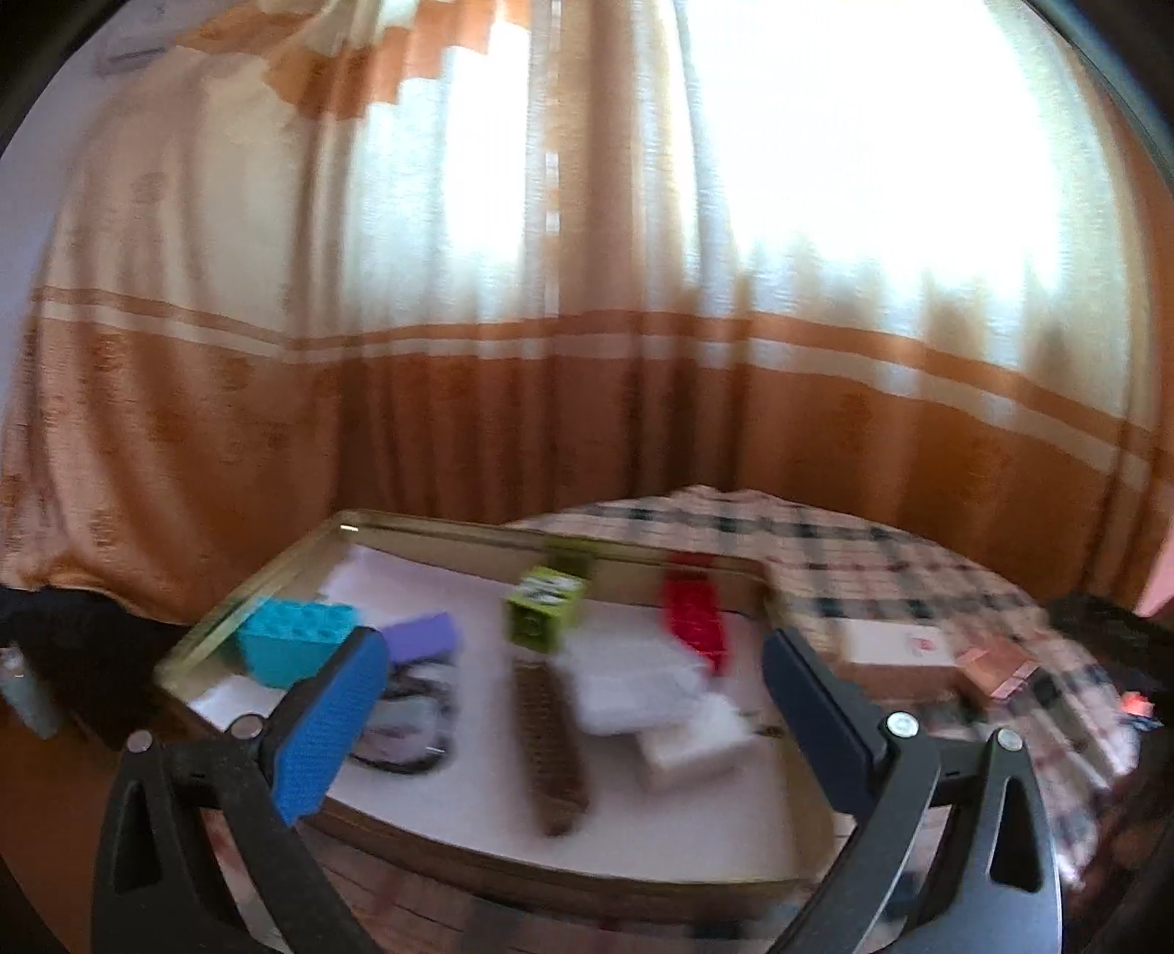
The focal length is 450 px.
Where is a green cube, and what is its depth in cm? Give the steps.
Position in the image: (544, 604)
Opposite edges: (506, 597), (574, 620)
Apparent span = sqrt((574 - 506)^2 + (620 - 597)^2) = 72 px
Actual span: about 4.0 cm
Distance from the camera = focal length * actual span / apparent span = 450 * 4.0 / 72 = 25.0 cm
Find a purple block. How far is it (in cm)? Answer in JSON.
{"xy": [425, 637], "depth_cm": 19.6}
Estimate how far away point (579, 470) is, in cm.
67.4
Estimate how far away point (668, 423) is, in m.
0.61
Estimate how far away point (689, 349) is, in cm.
56.3
